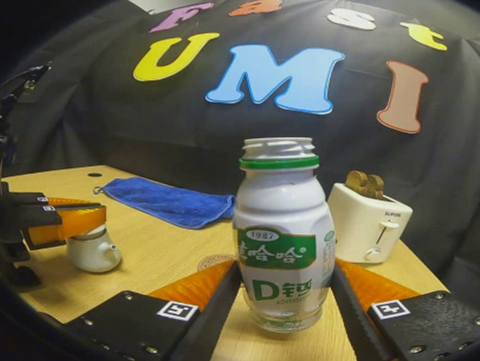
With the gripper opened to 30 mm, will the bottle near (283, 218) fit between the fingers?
no
